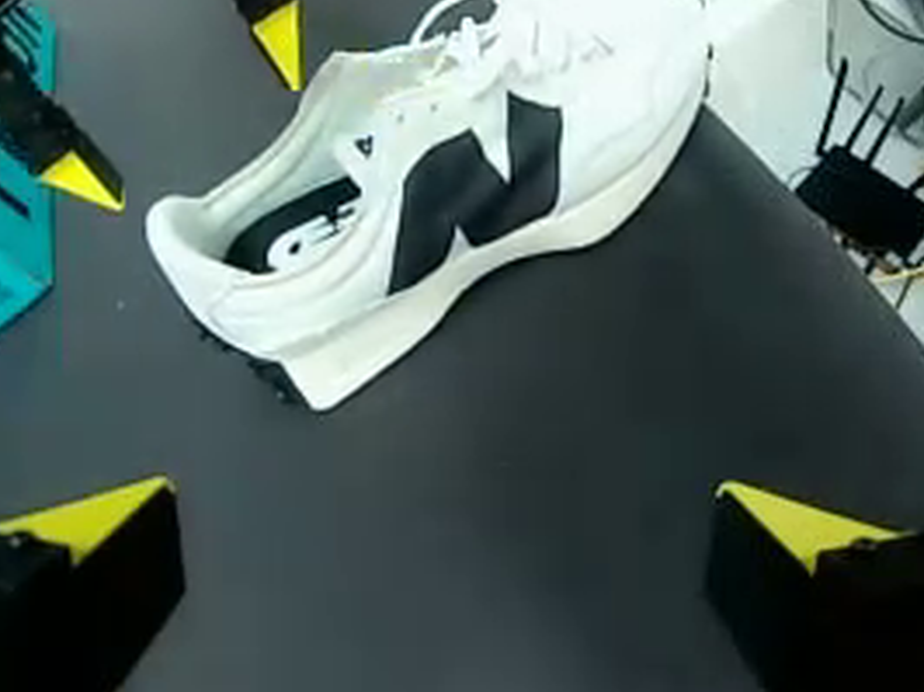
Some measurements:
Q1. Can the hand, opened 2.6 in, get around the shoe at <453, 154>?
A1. Nope.

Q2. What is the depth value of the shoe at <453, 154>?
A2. 11.9 in.

